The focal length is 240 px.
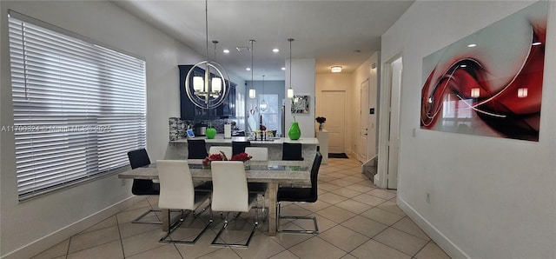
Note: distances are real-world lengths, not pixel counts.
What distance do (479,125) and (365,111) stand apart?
4.53m

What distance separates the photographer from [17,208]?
2197mm

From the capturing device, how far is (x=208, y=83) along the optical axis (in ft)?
9.33

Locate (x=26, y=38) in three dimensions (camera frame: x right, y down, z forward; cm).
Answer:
(-231, -84, 225)

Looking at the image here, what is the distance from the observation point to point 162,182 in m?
2.57

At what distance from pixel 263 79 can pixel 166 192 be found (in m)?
8.00

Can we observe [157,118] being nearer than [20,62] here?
No

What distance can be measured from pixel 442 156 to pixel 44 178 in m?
3.98

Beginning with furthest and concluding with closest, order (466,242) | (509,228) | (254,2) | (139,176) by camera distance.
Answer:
(254,2)
(139,176)
(466,242)
(509,228)

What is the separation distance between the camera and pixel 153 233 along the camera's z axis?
110 inches

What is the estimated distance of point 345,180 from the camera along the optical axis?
504cm

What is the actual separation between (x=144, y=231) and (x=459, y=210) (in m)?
3.27

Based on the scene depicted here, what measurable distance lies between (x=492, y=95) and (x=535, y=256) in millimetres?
1094

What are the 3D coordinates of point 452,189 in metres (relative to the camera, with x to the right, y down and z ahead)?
(1.65, 0.56, 2.31)

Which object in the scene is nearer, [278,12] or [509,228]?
[509,228]

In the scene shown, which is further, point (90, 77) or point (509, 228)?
point (90, 77)

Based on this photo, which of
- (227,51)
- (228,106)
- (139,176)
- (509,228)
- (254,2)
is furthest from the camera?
(228,106)

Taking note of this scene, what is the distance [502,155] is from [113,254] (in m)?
3.40

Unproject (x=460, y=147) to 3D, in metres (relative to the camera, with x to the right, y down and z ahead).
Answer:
(1.63, 0.16, 2.20)

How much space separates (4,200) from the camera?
210 centimetres

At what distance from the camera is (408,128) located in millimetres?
3254

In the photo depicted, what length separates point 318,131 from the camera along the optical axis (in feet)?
22.0

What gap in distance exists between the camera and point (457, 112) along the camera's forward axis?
224cm
